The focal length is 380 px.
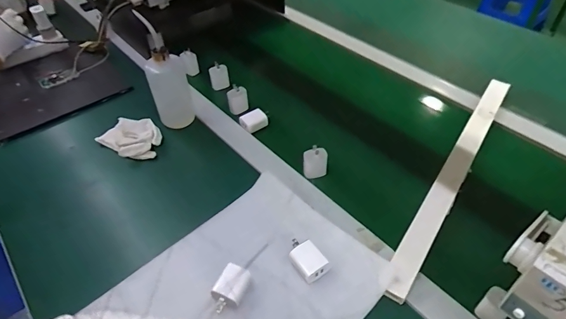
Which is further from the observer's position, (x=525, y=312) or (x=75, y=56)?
(x=75, y=56)

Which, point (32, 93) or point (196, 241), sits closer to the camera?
point (196, 241)

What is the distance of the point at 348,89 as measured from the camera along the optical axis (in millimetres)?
1082

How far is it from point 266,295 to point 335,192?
0.335 metres

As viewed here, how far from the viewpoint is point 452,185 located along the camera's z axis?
63.6 centimetres

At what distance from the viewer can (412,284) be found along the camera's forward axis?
52.1cm

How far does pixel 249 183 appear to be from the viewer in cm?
63.5

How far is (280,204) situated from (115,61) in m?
0.616

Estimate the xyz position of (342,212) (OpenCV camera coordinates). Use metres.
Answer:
(0.096, 0.086, 0.610)

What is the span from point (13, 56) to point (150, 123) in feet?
1.521

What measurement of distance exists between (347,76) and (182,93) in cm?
51.2

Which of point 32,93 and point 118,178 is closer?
point 118,178

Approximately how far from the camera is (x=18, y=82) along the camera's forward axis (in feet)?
2.882

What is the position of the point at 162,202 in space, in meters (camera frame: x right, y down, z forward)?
(-0.210, 0.074, 0.651)

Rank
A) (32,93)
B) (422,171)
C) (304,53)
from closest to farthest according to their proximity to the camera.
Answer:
1. (422,171)
2. (32,93)
3. (304,53)

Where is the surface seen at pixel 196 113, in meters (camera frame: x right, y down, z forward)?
(-0.182, -0.097, 0.789)

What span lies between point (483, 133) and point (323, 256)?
419mm

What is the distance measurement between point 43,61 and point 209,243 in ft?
2.321

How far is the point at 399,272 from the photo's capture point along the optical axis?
52.5 cm

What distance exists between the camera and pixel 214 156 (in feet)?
2.259

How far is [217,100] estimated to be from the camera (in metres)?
0.869

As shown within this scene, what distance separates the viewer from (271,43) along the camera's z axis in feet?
3.363

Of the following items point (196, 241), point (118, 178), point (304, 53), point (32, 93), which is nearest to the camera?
point (196, 241)
